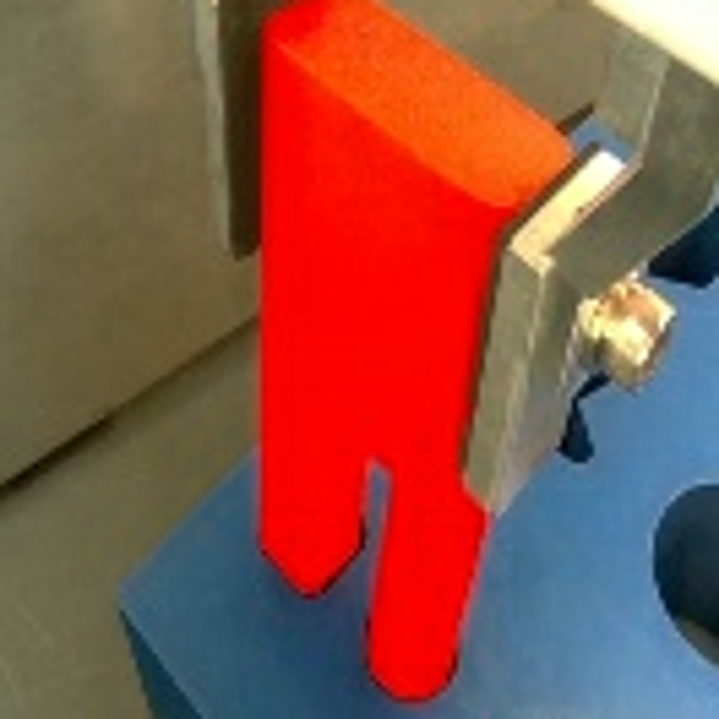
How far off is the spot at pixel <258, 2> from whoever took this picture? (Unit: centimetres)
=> Somewhere near 14.1 cm.
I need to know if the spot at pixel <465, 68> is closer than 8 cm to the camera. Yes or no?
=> No
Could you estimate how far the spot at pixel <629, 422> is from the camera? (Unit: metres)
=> Approximately 0.235 m.
